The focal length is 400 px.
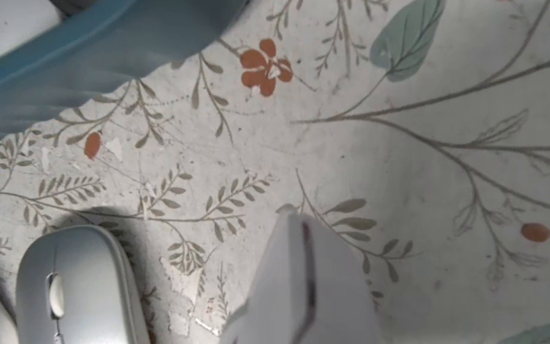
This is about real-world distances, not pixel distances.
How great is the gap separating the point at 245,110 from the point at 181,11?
48mm

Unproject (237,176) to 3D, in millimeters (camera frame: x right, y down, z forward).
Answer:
(-14, 3, 155)

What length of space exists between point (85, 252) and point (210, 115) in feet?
0.229

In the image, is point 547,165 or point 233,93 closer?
point 547,165

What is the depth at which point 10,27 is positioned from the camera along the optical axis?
15.6 cm

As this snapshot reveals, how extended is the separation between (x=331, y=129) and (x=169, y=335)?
0.104 metres

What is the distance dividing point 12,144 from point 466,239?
19.2 cm

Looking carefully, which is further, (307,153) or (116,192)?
(116,192)

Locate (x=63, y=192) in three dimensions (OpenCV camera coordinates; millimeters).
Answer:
(-93, 9, 179)

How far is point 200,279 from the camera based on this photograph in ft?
0.528

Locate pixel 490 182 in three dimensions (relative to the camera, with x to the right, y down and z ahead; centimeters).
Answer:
(6.9, 0.4, 13.0)

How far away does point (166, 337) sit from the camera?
6.53 inches

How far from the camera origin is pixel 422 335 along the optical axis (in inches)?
5.37

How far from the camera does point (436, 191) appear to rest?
5.32 inches

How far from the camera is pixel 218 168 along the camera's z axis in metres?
0.158

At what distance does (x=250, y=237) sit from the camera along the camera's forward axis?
0.154m

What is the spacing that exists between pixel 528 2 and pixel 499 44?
1.3cm

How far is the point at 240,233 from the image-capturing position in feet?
0.510

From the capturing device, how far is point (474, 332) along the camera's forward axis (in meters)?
0.131

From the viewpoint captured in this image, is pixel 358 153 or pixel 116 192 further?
pixel 116 192

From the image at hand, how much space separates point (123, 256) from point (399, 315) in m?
0.107
